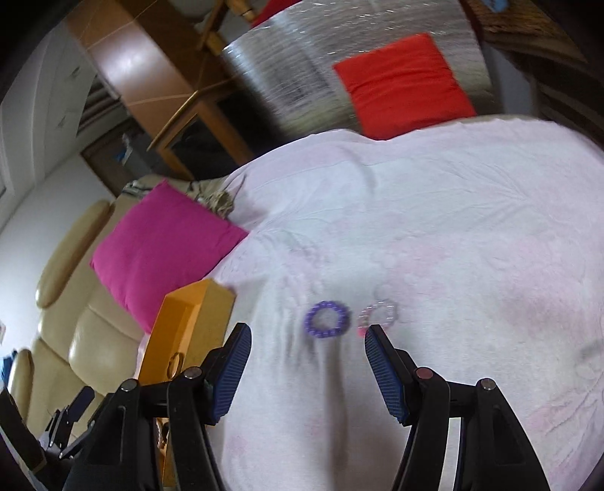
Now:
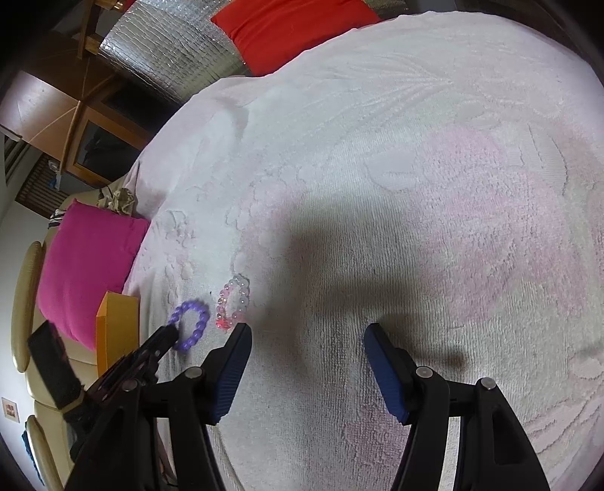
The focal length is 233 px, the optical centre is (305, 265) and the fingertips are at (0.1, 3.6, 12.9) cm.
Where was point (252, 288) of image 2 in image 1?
[399, 311]
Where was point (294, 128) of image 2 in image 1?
[427, 206]
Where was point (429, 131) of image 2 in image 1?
[517, 236]
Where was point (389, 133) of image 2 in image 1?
[496, 233]
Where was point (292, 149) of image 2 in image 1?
[430, 223]
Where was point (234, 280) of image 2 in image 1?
[379, 303]
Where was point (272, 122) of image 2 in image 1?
[404, 192]
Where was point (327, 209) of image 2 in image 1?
[460, 270]
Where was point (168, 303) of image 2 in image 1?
[285, 308]
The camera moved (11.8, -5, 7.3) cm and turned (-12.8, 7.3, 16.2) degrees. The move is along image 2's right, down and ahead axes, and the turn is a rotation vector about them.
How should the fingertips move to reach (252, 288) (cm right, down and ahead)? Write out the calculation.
Same point in image 1: (399, 311)
Lens distortion: too large to triangulate
Estimated depth ≈ 18.3 cm
Right of the camera = (x - centre x) · depth / focal length = (252 - 305) · 18.3 / 233 = -4.2 cm
Down from the camera = (y - centre y) · depth / focal length = (288 - 265) · 18.3 / 233 = 1.8 cm
Offset = (right, down, depth) - fingertips = (-4.2, 1.8, 18.3) - (0.1, 3.6, 12.9) = (-4.3, -1.8, 5.4) cm
Would closing now pinch that exact spot? no
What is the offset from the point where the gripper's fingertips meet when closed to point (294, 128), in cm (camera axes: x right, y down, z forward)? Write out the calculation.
Same point in image 1: (427, 206)
Lens distortion: too large to triangulate
Estimated depth ≈ 22.0 cm
Right of the camera ≈ -1.3 cm
Down from the camera ≈ -14.9 cm
Offset = (right, down, depth) - fingertips = (-1.3, -14.9, 22.0) - (0.1, 3.6, 12.9) = (-1.4, -18.5, 9.1) cm
Would closing now pinch that exact spot? no
